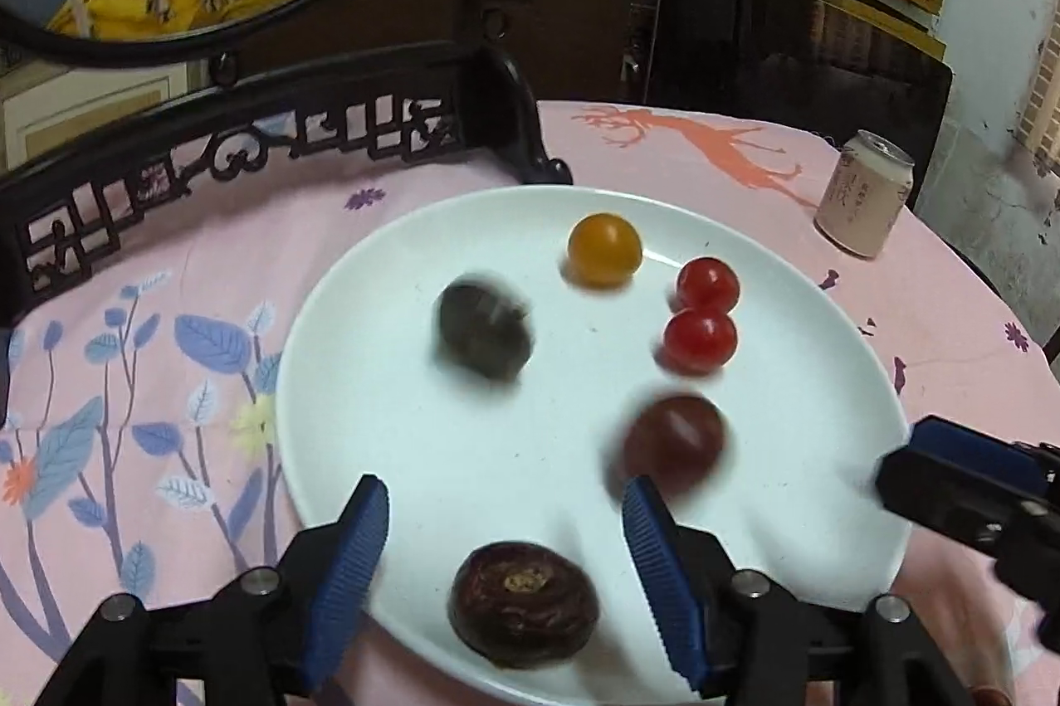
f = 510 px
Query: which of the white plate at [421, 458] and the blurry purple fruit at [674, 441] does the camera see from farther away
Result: The white plate
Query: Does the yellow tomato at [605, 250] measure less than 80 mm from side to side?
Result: Yep
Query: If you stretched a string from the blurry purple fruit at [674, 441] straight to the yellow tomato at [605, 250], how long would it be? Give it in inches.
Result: Approximately 4.5 in
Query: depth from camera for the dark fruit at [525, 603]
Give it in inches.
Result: Approximately 4.7 in
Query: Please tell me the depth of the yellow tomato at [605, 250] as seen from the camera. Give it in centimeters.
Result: Approximately 23.8 cm
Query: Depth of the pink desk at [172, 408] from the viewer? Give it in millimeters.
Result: Approximately 183 mm
